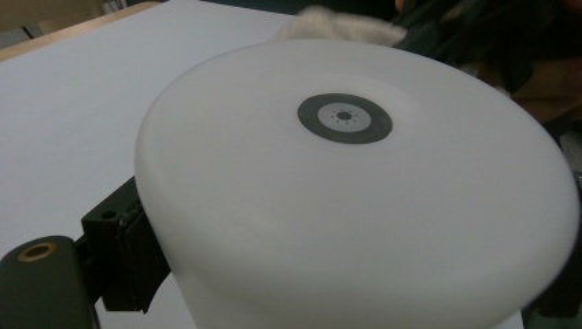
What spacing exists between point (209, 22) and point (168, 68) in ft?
0.499

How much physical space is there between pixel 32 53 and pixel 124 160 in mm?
248

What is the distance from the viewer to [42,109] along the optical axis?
10.50 inches

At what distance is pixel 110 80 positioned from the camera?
30.7cm

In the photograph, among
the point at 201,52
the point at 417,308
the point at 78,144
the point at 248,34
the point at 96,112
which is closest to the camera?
the point at 417,308

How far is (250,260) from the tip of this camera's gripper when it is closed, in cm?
7.1

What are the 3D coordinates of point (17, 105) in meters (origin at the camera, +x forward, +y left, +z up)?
(0.268, 0.249, 0.054)

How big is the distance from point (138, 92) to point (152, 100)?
2.3 cm

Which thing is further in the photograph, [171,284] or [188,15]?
[188,15]

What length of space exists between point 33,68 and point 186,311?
1.097 ft

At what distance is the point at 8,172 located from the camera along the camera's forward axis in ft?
0.686

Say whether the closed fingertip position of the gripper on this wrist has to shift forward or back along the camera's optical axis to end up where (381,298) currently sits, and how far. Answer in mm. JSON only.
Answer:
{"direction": "back", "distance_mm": 71}

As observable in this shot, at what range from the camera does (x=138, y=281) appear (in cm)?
7.2

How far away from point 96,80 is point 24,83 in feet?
0.218

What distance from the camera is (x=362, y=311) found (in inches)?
1.58

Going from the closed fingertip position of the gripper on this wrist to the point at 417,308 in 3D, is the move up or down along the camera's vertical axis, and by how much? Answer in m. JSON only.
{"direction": "down", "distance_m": 0.017}

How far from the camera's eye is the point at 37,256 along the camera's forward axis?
0.064m

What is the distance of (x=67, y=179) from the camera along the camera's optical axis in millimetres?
206

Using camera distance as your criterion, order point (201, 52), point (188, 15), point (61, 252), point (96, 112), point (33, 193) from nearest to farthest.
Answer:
point (61, 252)
point (33, 193)
point (96, 112)
point (201, 52)
point (188, 15)

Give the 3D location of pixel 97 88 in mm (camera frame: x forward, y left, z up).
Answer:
(295, 192, 76)

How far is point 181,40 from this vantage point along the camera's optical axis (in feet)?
1.270

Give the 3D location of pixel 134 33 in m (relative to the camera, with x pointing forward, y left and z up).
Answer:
(0.399, 0.212, 0.177)

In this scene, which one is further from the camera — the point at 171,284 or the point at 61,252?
the point at 171,284

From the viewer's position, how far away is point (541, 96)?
152 mm

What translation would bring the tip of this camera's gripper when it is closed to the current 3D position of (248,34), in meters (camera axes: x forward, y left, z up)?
(0.296, 0.069, 0.181)

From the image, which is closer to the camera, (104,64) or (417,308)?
(417,308)

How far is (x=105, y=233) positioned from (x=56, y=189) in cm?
17.5
